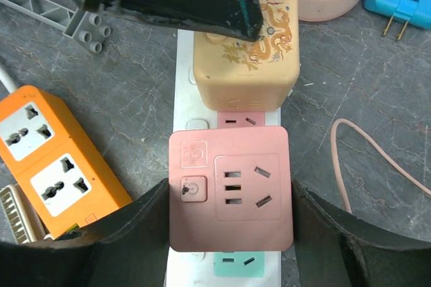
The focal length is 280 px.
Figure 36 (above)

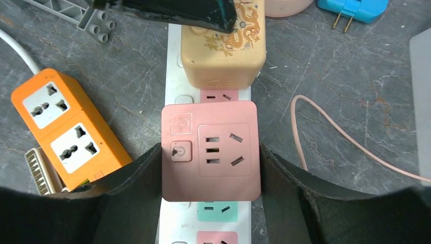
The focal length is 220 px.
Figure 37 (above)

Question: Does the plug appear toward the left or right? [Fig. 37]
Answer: right

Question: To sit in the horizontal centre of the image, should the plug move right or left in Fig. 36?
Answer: left

